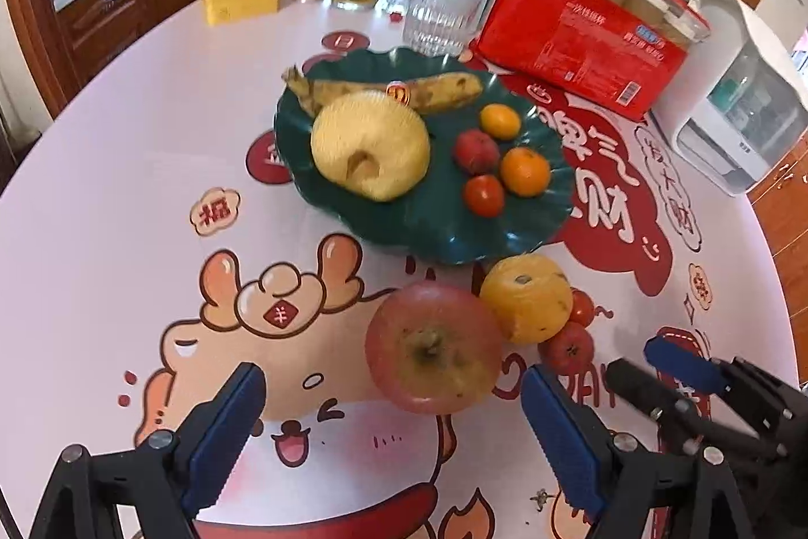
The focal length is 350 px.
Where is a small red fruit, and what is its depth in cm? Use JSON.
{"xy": [484, 194], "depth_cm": 22.4}
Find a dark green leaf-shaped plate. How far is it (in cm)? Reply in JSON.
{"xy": [430, 224], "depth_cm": 22.7}
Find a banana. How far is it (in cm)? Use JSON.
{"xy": [449, 90], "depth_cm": 24.2}
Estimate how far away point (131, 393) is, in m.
0.15
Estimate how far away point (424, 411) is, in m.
0.15
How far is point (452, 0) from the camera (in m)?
0.28
